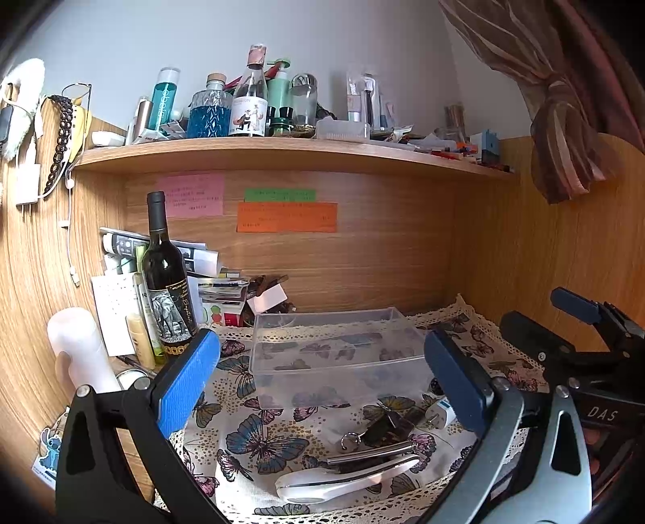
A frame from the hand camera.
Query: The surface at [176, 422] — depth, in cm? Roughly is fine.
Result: 6 cm, roughly.
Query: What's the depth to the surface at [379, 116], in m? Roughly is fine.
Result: It's about 0.44 m away.
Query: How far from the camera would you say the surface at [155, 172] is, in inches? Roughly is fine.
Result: That's 16 in.
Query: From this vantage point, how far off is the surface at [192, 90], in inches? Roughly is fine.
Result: The camera is 15 in from the surface at [192, 90].
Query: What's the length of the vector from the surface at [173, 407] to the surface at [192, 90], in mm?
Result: Around 579 mm, point to point.
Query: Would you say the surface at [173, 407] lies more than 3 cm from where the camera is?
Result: Yes
